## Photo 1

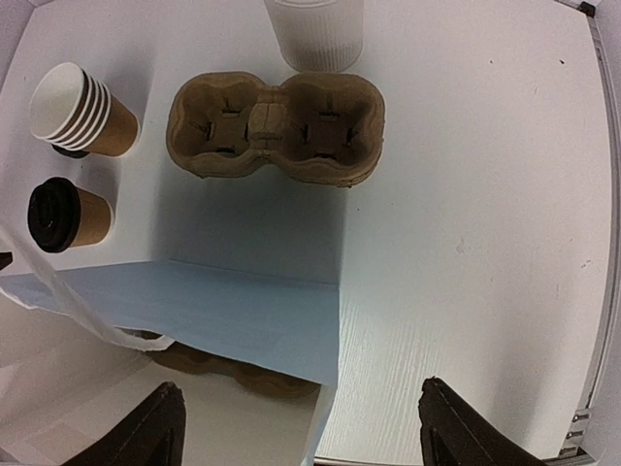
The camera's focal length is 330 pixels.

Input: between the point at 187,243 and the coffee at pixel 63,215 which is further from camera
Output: It's the point at 187,243.
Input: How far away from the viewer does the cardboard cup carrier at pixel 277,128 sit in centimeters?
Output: Its depth is about 29.8 centimetres.
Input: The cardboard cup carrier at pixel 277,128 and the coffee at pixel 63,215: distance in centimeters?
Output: About 25.1 centimetres.
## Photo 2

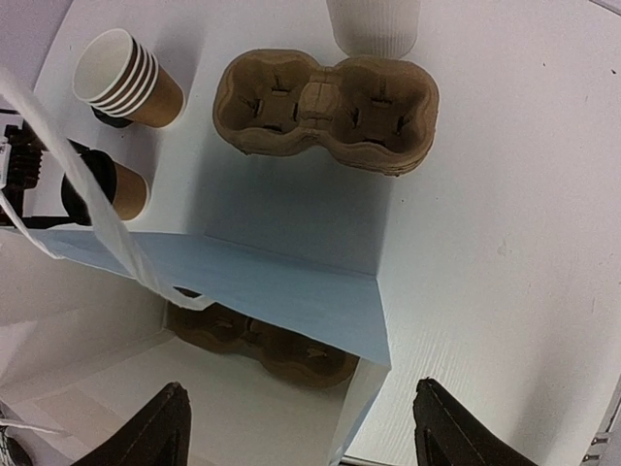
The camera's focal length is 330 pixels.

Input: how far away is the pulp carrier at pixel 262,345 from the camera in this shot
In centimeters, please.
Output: Close to 31.6 centimetres.
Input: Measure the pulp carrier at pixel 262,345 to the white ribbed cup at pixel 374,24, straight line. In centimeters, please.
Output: It's about 34.1 centimetres.
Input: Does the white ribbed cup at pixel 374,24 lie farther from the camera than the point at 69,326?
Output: Yes
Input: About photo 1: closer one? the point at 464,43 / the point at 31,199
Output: It looks like the point at 31,199 is nearer.
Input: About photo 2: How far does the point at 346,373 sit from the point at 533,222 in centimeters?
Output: Estimated: 26.1 centimetres.
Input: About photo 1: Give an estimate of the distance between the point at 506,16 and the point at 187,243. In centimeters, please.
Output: Roughly 54.4 centimetres in a straight line.
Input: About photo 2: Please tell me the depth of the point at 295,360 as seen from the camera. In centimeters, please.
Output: 30.1 centimetres, roughly.
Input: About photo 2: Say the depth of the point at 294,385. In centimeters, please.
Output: Its depth is about 28.6 centimetres.
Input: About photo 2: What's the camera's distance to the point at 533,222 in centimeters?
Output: I'd say 31.5 centimetres.
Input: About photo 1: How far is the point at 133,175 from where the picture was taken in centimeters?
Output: 40.1 centimetres from the camera.
